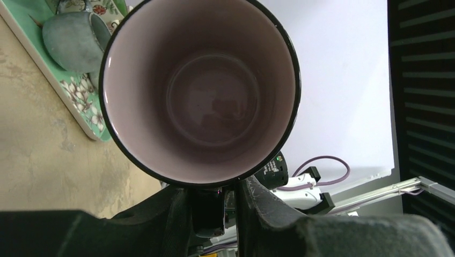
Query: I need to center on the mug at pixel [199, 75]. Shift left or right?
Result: left
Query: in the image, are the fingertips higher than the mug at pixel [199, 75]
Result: no
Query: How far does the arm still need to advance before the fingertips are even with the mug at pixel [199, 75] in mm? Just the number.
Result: 50
